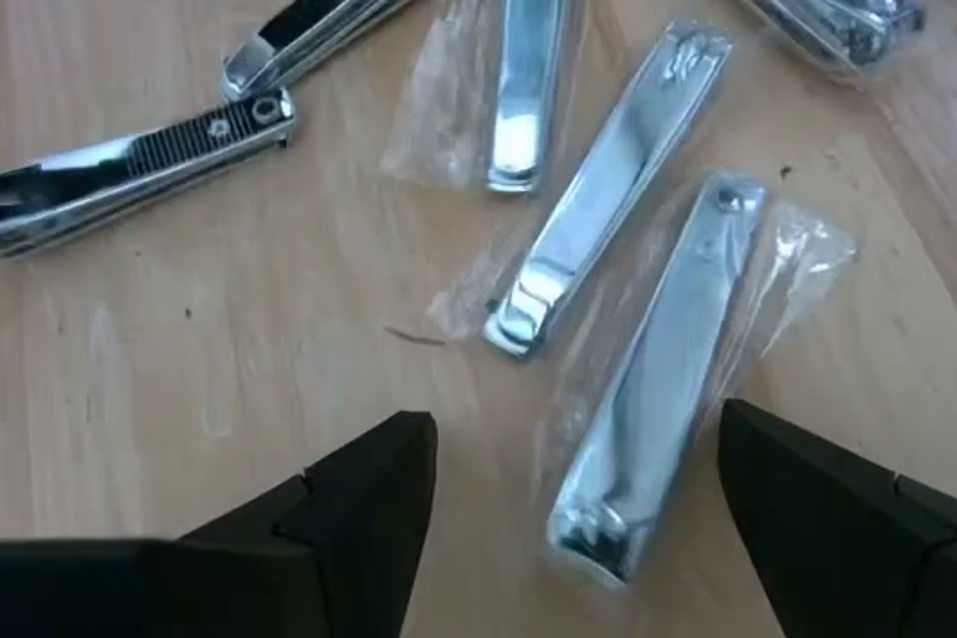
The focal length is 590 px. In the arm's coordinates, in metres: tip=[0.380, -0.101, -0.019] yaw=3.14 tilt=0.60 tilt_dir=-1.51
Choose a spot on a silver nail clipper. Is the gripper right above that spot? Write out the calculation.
Silver nail clipper: pixel (26, 208)
Spot straight below the gripper: (575, 421)
Gap right in the image ≈ -0.108 m
Gap up in the image ≈ 0.041 m
Image right, in the arm's axes = (cos(yaw), sin(yaw)) = (cos(3.14), sin(3.14)) = (-1.000, 0.002)
Image up, in the arm's axes = (-sin(yaw), cos(yaw)) = (-0.002, -1.000)
Move = gap right × image right + gap up × image up = -0.108 × (-1.000, 0.002) + 0.041 × (-0.002, -1.000) = (0.108, -0.041) m
New position = tip + move = (0.380, -0.101) + (0.108, -0.041) = (0.488, -0.142) m
Distance to move = √(0.108² + (-0.041)²) = 0.116 m
Lined up (within 0.02 m)? 0.116 ≥ 0.02, so no
